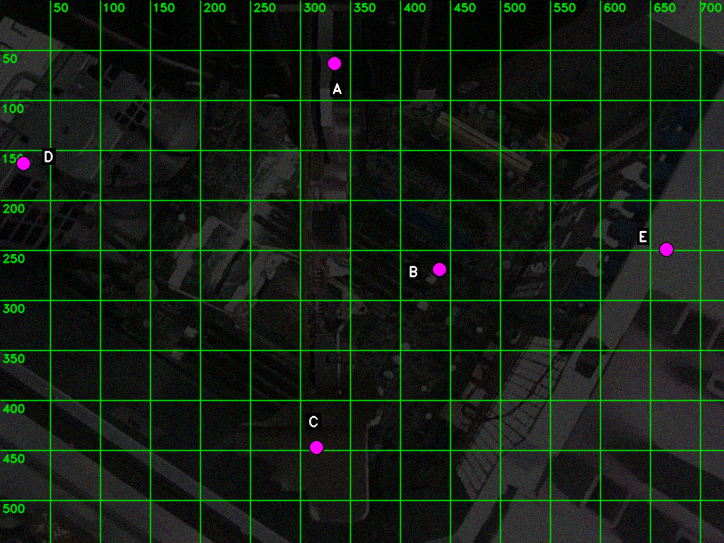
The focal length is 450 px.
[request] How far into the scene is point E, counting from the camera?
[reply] Approx. 21.6 centimeters
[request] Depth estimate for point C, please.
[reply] Approx. 9.1 centimeters
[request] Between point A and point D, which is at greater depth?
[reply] Point D
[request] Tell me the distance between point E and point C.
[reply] Approx. 20.7 centimeters
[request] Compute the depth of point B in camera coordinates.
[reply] Approx. 36.7 centimeters
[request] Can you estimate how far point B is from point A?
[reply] Approx. 26.9 centimeters
